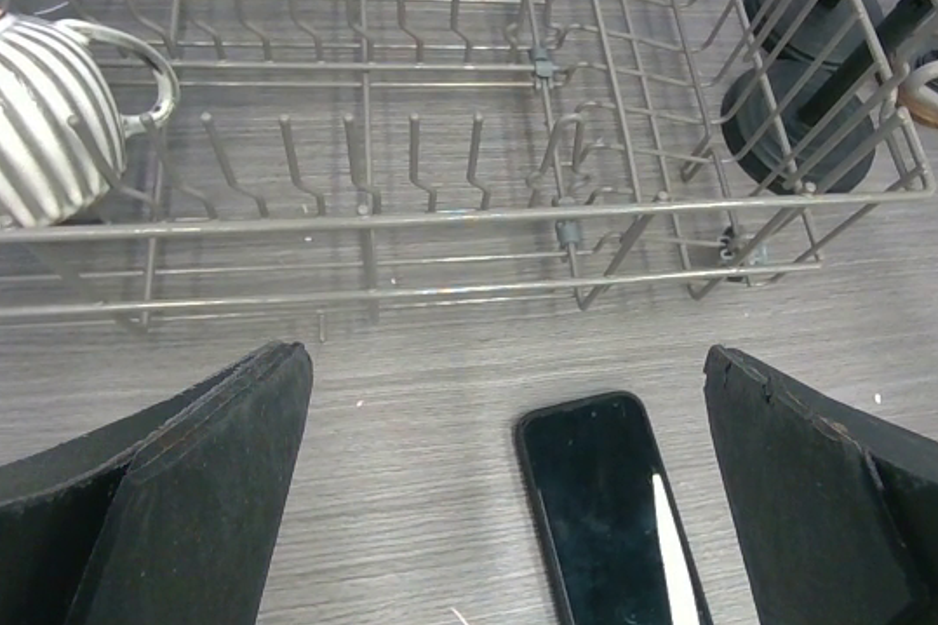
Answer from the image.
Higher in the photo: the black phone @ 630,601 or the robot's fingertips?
The robot's fingertips.
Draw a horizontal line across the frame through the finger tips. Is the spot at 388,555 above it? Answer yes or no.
No.
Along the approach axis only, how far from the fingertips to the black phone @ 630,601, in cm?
Approx. 1.0 cm.
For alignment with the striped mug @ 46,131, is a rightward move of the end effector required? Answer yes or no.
No.
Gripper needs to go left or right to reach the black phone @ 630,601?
Right.
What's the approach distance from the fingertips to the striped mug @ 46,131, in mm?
Approx. 136 mm.
